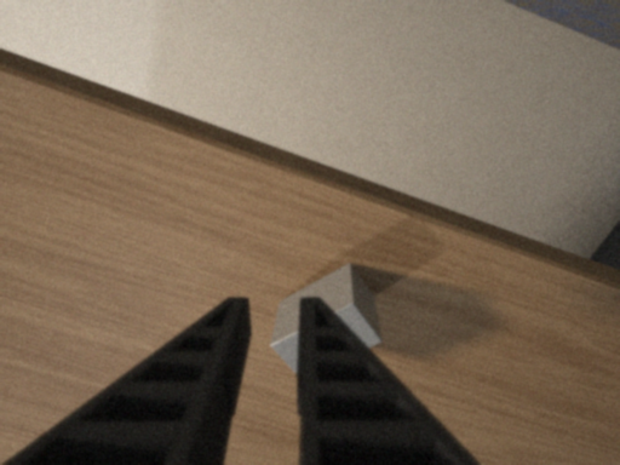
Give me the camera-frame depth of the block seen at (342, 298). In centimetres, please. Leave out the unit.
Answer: 15.4
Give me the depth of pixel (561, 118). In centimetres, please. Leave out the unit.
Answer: 85.6
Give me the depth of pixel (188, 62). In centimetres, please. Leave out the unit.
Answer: 85.1
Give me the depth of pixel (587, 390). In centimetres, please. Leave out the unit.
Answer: 20.2
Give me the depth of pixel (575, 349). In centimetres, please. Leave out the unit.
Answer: 19.1
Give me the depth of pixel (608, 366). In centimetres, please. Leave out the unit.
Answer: 19.4
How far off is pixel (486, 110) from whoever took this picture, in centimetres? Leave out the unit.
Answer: 85.8
